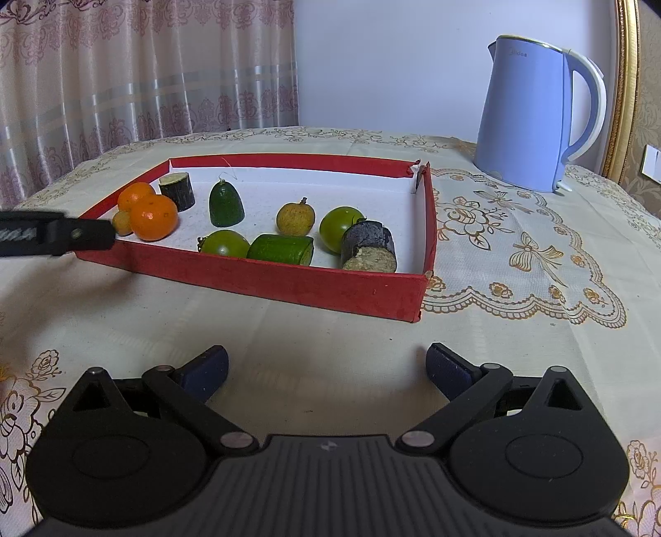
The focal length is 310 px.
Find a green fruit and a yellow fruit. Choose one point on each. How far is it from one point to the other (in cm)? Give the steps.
Green fruit: at (341, 219), depth ≈ 21.3 cm
Yellow fruit: at (294, 219), depth ≈ 23.4 cm
Offset across the image ≈ 3.5 cm
Depth offset = 23.4 - 21.3 = 2.1 cm
Distance = sqrt(offset across the image^2 + depth offset^2) = sqrt(3.5^2 + 2.1^2) = 4.1 cm
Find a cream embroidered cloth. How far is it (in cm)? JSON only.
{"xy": [538, 282], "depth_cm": 20.3}
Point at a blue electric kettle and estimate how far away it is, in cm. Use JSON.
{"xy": [524, 148], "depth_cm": 34.9}
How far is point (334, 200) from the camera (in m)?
0.301
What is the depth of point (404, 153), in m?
0.456
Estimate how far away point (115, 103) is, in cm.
69.0
